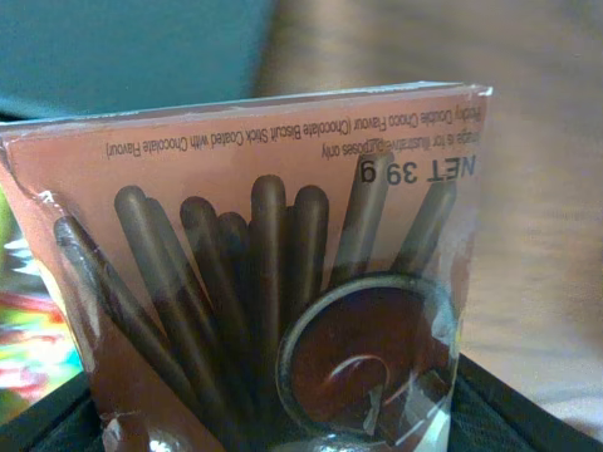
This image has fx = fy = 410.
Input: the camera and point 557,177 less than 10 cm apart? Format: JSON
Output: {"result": false}
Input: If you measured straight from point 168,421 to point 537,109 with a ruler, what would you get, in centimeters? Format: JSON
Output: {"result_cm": 25.8}
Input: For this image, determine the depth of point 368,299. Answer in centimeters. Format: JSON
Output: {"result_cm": 6.7}
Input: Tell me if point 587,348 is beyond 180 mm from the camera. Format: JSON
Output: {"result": true}
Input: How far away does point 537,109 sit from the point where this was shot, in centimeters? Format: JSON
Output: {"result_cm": 24.5}
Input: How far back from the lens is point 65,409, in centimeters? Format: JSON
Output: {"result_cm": 6.1}
